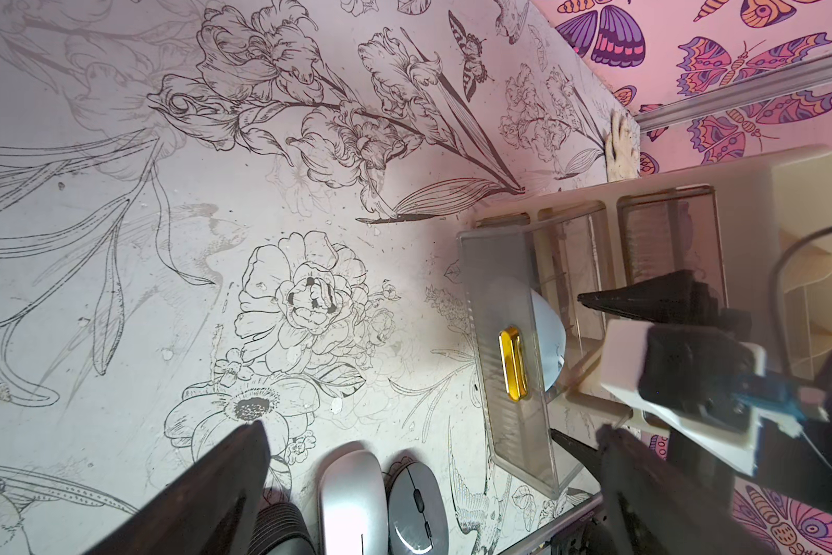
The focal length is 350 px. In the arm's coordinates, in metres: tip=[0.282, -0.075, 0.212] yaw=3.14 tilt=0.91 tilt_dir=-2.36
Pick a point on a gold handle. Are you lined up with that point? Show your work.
Gold handle: pixel (514, 377)
Spot straight below the gripper: (238, 353)
Error right in the picture ~ 0.151 m
Error up in the picture ~ -0.018 m
Picture right, in the arm's axes = (cos(yaw), sin(yaw)) = (cos(3.14), sin(3.14)) = (-1.000, 0.002)
Picture up, in the arm's axes = (-sin(yaw), cos(yaw)) = (-0.002, -1.000)
Move = error right * picture right + error up * picture up = 0.151 * (-1.000, 0.002) + (-0.018) * (-0.002, -1.000) = (-0.151, 0.018) m
Target = tip + move = (0.282, -0.075) + (-0.151, 0.018) = (0.131, -0.057) m
Distance to move = sqrt((-0.151)**2 + 0.018**2) = 0.152 m
Lined up (within 0.02 m)? 0.152 >= 0.02, so no
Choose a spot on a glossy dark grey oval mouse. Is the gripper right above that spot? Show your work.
Glossy dark grey oval mouse: pixel (417, 516)
Spot straight below the gripper: (238, 353)
Error right in the picture ~ 0.144 m
Error up in the picture ~ -0.143 m
Picture right, in the arm's axes = (cos(yaw), sin(yaw)) = (cos(3.14), sin(3.14)) = (-1.000, 0.002)
Picture up, in the arm's axes = (-sin(yaw), cos(yaw)) = (-0.002, -1.000)
Move = error right * picture right + error up * picture up = 0.144 * (-1.000, 0.002) + (-0.143) * (-0.002, -1.000) = (-0.144, 0.143) m
Target = tip + move = (0.282, -0.075) + (-0.144, 0.143) = (0.138, 0.068) m
Distance to move = sqrt((-0.144)**2 + 0.143**2) = 0.203 m
Lined up (within 0.02 m)? 0.203 >= 0.02, so no
